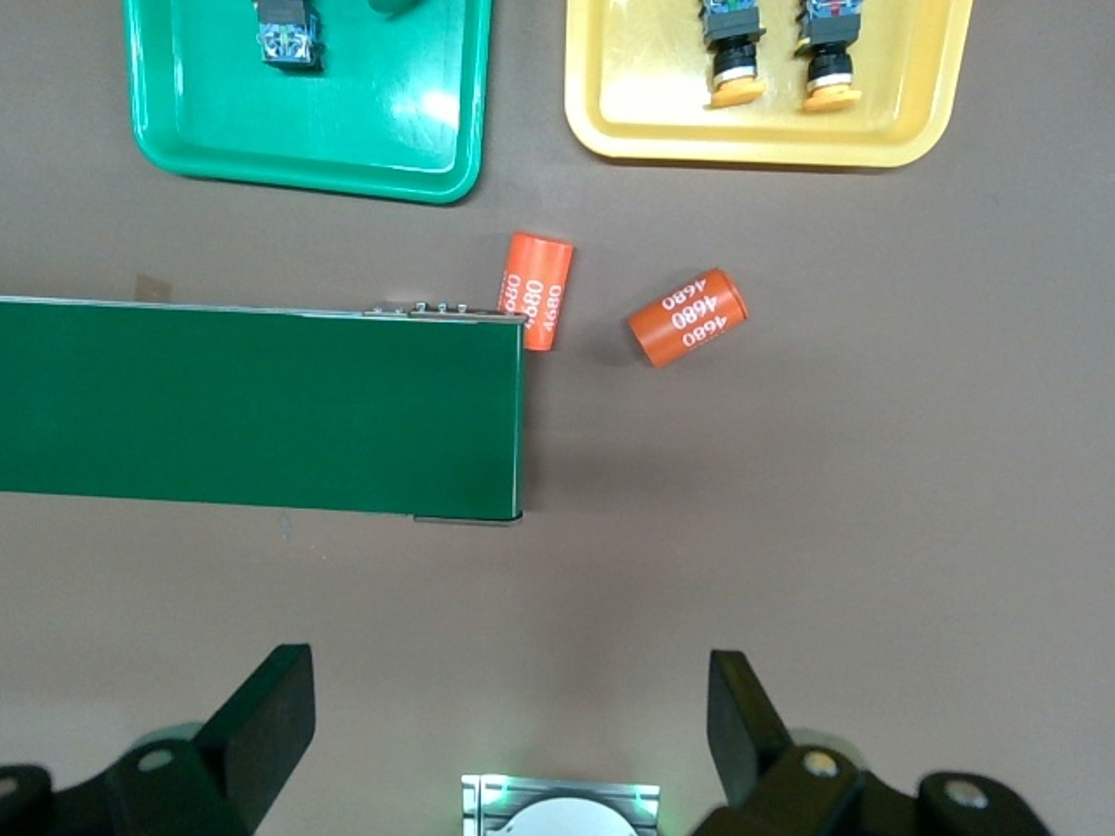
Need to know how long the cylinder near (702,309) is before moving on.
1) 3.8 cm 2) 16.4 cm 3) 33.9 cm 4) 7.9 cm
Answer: 4
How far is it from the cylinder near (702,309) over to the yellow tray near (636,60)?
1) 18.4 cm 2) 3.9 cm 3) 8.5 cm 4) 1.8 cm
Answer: 1
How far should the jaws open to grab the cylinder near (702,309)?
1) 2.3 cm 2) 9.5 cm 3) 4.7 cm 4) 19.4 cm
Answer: 3
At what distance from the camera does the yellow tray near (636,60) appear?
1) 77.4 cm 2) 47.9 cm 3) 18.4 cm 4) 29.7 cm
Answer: 2
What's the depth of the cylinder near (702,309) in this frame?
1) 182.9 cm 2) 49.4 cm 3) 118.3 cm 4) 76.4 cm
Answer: 2
